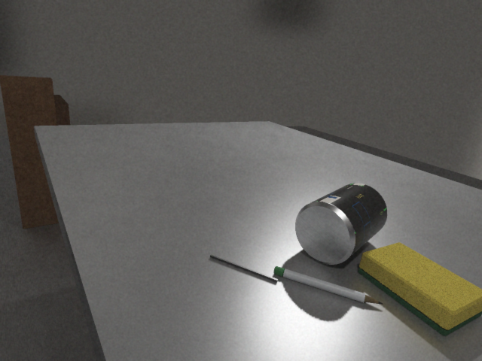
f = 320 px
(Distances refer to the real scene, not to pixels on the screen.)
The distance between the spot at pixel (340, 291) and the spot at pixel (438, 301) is 8.5 centimetres.
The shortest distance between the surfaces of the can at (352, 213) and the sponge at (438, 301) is 0.6 centimetres.
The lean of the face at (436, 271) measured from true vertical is 90°.
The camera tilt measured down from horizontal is 20°.
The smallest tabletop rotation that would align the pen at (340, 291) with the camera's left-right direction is 22°.
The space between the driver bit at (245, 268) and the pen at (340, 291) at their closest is 0.7 centimetres.
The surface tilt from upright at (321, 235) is 0°.
